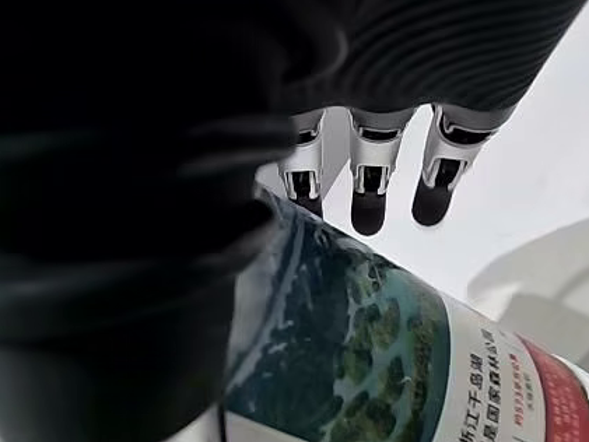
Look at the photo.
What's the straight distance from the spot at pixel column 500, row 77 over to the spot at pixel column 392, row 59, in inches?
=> About 0.9 in
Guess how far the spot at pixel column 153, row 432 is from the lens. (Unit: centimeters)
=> About 6.2 cm
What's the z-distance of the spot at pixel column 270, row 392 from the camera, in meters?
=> About 0.079 m
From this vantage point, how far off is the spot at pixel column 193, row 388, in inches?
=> About 2.5 in
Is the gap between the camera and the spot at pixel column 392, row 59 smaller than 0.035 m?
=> No
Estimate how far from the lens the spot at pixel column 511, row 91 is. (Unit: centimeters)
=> About 7.9 cm
